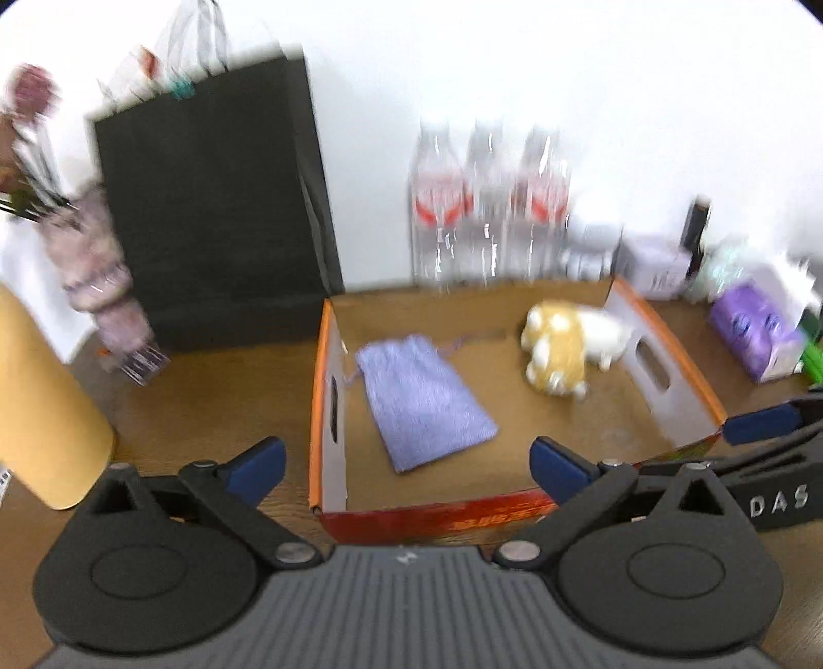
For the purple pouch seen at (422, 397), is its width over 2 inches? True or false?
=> true
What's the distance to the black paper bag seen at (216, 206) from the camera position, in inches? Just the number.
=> 13.2
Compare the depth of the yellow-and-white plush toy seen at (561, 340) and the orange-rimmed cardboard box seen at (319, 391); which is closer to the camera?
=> orange-rimmed cardboard box
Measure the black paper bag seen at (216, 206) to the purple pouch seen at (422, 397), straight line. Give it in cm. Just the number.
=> 28.1
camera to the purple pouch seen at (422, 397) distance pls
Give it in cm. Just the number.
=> 36.1
